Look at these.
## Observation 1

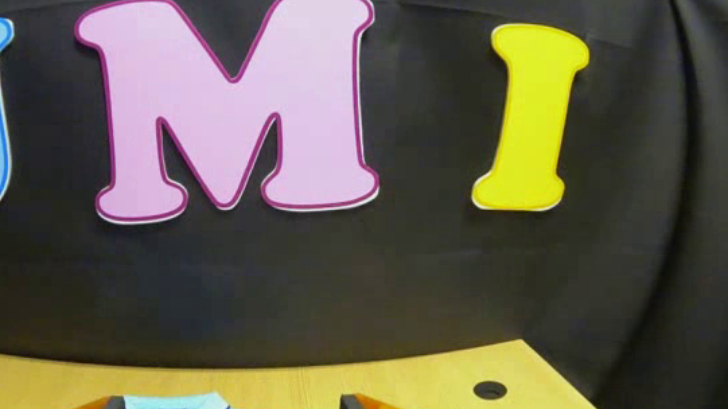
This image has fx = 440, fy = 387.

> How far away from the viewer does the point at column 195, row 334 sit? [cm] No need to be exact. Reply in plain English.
It's roughly 58 centimetres from the lens.
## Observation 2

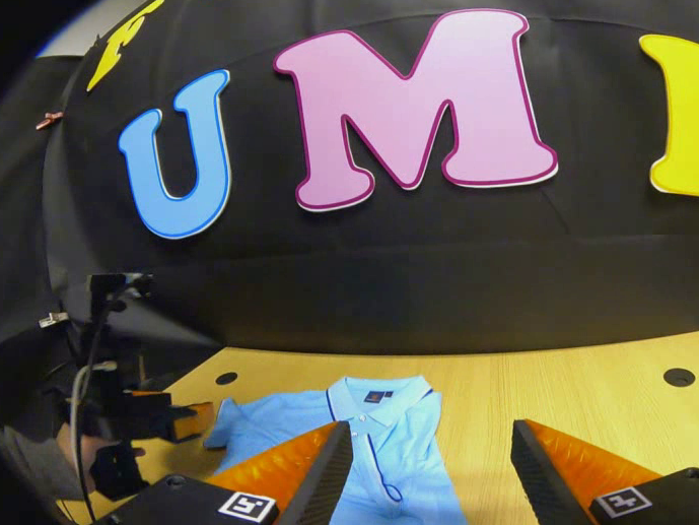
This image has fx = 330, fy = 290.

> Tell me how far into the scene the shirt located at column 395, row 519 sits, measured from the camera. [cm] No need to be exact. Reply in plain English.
It's 22 centimetres away.
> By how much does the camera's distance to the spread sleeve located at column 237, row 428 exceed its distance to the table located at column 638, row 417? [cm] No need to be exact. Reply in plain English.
By about 21 centimetres.
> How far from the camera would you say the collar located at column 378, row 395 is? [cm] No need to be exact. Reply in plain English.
Somewhere near 48 centimetres.
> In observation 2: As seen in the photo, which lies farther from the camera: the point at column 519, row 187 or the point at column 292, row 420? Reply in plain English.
The point at column 292, row 420, by depth.
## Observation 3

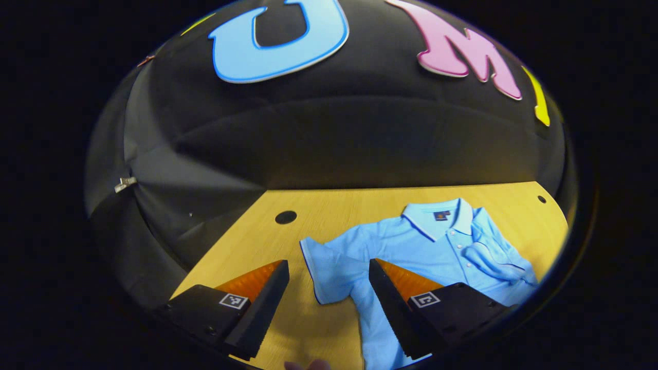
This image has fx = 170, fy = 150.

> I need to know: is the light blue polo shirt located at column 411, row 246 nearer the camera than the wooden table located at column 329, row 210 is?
Yes.
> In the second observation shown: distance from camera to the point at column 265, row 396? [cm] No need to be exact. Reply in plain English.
I'd say 52 centimetres.
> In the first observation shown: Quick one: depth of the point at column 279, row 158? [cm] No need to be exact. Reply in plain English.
Roughly 51 centimetres from the viewpoint.
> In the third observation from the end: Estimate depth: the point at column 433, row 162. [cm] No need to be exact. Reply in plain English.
It's 57 centimetres away.
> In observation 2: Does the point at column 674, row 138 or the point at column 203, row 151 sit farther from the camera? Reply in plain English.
The point at column 203, row 151, it's more distant.
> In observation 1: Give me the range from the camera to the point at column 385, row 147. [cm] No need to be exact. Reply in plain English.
Around 54 centimetres.
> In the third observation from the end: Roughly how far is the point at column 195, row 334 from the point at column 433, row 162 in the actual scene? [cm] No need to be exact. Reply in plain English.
I get 44 centimetres.
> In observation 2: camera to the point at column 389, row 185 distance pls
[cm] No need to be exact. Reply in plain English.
The point at column 389, row 185 sits about 42 centimetres away.
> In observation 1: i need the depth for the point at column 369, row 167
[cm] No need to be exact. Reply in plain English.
I'd say 54 centimetres.
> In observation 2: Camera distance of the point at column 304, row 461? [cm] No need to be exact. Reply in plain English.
10 centimetres from the camera.
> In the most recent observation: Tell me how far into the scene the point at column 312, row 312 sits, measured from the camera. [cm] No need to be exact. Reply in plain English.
Around 16 centimetres.
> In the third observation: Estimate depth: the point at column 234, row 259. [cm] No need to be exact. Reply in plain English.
Depth: 25 centimetres.
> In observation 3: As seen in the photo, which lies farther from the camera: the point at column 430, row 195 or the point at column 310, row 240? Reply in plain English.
The point at column 430, row 195 sits farther back.
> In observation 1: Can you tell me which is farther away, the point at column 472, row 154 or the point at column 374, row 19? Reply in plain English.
The point at column 472, row 154 is further.
